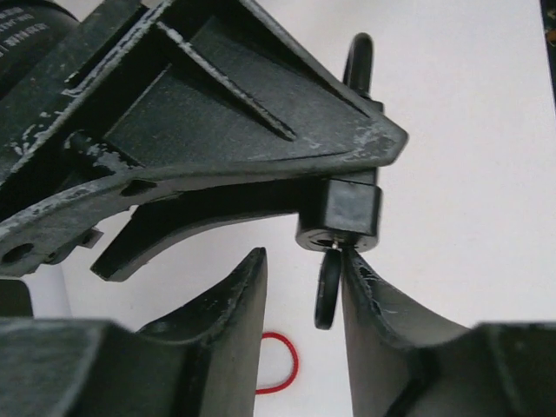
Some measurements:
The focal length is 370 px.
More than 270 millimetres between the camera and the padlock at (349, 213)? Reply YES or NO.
NO.

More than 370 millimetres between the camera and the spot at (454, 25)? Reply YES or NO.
NO.

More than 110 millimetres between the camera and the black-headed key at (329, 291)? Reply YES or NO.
YES.

